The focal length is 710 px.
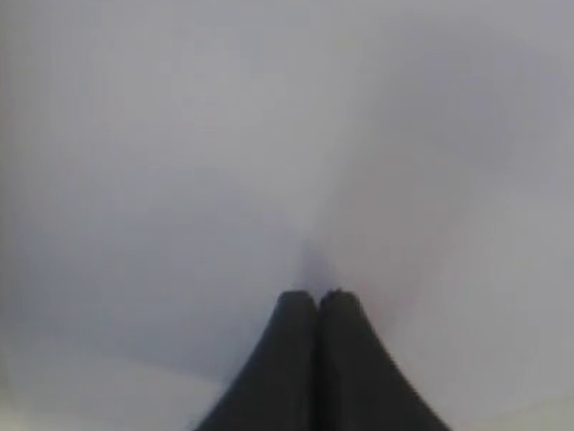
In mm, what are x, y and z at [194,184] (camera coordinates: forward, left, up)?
(121, 16, 5)

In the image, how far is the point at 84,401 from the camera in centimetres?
12.4

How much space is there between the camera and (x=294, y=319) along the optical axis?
105 millimetres

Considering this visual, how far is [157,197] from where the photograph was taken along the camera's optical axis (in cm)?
12.1

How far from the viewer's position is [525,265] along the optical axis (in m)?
0.129

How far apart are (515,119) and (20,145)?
0.280 feet

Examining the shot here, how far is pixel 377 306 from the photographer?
0.127 m

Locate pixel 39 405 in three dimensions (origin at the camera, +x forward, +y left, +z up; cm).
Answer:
(12.3, 4.1, -3.1)

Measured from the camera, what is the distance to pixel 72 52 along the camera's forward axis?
0.117 metres

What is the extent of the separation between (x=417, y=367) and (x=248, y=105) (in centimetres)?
5.6

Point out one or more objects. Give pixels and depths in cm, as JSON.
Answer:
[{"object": "paper", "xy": [282, 59], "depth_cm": 12.0}]

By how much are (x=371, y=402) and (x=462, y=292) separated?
0.164 feet

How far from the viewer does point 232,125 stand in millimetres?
120

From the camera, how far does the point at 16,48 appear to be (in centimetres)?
11.6

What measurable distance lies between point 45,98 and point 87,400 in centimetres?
5.1
